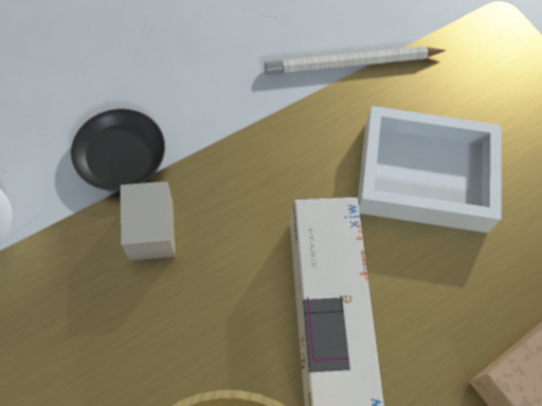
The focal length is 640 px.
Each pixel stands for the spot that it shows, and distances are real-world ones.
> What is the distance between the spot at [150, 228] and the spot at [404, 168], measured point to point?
15.1 centimetres
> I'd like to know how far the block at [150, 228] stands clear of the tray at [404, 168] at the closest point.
10.5 centimetres
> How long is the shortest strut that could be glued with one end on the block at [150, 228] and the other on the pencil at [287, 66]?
10.2 centimetres
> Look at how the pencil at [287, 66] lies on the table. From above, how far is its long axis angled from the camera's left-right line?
8°
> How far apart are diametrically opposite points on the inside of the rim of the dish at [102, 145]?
5.2 centimetres
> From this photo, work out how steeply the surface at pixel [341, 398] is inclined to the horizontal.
0°
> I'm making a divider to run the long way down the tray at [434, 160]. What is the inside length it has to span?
6.4 centimetres
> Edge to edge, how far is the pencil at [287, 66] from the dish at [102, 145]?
7.6 centimetres
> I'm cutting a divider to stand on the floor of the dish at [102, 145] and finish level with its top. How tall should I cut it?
0.6 centimetres
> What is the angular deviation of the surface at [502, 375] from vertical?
90°
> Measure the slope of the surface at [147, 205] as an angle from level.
0°
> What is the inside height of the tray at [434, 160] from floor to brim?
1.4 centimetres
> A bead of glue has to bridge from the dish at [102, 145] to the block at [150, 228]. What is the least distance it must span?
0.6 centimetres
